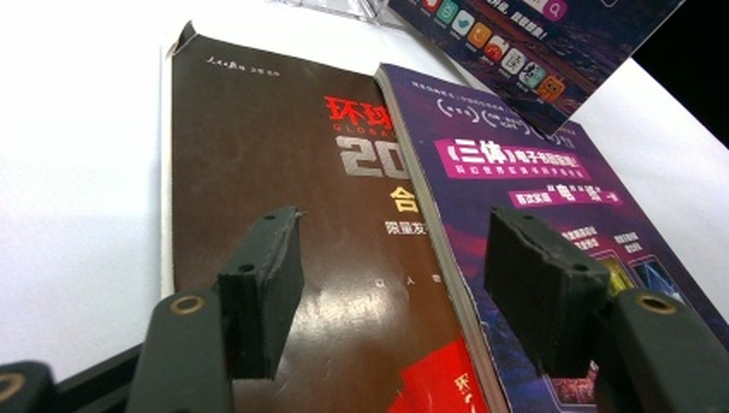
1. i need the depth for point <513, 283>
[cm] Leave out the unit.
8.7
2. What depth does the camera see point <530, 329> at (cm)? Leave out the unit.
8.1
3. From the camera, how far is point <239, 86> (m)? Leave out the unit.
0.164
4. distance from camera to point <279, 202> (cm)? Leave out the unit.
13.7
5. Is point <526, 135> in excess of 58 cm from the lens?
No
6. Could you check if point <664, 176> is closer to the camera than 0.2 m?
No
